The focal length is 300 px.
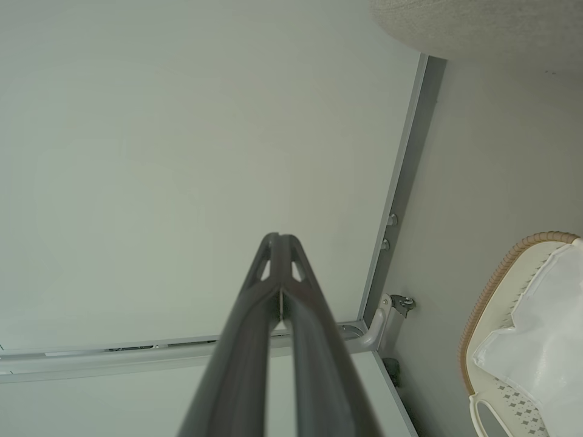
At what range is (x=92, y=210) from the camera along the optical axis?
665mm

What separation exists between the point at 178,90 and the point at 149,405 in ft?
2.49

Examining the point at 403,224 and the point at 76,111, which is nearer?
the point at 76,111

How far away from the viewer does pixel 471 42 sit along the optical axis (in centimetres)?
25.1

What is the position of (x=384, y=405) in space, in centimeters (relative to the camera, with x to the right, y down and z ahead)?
(23.6, 48.0, 77.2)

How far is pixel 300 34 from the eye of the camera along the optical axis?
57.6cm

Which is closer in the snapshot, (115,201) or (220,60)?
(220,60)

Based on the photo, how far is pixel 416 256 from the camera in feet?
2.68

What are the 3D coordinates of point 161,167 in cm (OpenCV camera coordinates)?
(-29.1, -11.4, 64.8)

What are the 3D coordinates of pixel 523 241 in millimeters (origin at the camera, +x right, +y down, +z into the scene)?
(269, 27, 360)

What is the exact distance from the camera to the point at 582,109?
418 mm

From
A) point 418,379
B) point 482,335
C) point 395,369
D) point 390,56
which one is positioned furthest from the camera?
point 395,369

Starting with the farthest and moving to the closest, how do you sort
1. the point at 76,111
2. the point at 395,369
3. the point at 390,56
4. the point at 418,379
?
the point at 395,369, the point at 418,379, the point at 390,56, the point at 76,111

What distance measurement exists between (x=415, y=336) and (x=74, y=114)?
0.98m

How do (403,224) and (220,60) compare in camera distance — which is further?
(403,224)

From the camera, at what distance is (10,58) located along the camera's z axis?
489 millimetres

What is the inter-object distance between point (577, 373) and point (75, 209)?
94.2 centimetres

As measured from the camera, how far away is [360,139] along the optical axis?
27.87 inches

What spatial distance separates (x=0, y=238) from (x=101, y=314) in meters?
0.33

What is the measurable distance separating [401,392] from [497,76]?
34.17 inches

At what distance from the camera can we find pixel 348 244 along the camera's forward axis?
0.86 meters

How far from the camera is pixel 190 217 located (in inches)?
28.50

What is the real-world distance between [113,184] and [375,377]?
840mm
